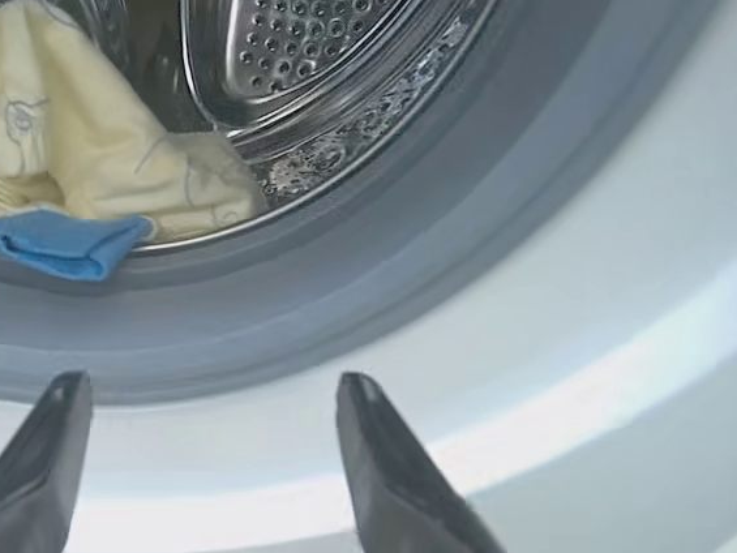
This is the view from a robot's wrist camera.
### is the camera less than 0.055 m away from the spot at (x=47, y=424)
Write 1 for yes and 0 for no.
0

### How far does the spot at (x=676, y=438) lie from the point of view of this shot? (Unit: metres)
It's roughly 0.261 m from the lens.

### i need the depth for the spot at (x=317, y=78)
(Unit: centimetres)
Around 53.4 cm.

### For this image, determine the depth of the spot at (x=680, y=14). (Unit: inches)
I'd estimate 6.7 in.

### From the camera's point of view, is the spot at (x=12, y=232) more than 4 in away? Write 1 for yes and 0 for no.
1

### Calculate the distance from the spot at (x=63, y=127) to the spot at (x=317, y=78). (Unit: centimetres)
Close to 29.7 cm.

